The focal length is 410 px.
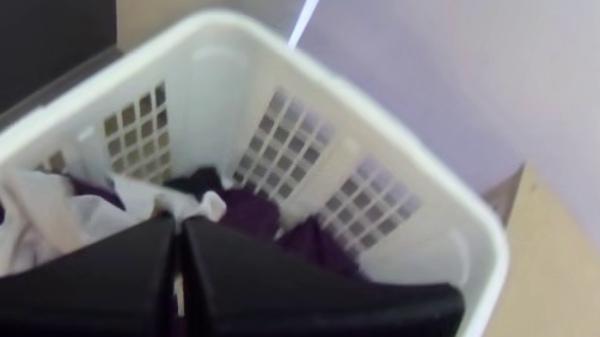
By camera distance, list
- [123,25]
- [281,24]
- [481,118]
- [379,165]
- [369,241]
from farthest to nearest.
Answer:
[123,25] > [281,24] > [481,118] > [369,241] > [379,165]

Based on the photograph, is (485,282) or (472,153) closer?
(485,282)

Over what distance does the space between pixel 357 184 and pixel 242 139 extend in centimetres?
15.2

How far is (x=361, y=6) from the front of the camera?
61.8cm

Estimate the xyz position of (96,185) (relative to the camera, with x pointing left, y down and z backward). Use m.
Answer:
(0.193, 0.020, -0.362)

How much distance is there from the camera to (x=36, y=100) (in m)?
1.02

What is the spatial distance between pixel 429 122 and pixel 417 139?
0.04 m

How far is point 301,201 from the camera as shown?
0.52m

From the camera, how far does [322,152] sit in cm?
44.9

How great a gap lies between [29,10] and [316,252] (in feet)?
2.83

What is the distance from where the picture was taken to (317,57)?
0.74 m

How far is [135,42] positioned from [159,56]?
852mm

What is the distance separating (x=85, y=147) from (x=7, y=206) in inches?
3.76

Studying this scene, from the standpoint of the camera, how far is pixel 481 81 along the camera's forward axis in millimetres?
577

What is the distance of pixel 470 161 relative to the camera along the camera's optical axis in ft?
2.20

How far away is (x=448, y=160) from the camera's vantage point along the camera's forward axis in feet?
2.29

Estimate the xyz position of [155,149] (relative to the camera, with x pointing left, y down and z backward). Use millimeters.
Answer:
(166, -20, -458)

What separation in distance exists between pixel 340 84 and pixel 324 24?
0.33 meters

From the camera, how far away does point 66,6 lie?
875 mm

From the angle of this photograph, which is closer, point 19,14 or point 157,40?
point 157,40

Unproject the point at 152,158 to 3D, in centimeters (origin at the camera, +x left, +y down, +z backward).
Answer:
(17.3, -1.1, -46.5)

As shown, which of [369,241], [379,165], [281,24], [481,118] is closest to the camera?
[379,165]

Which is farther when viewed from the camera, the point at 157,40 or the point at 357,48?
the point at 357,48
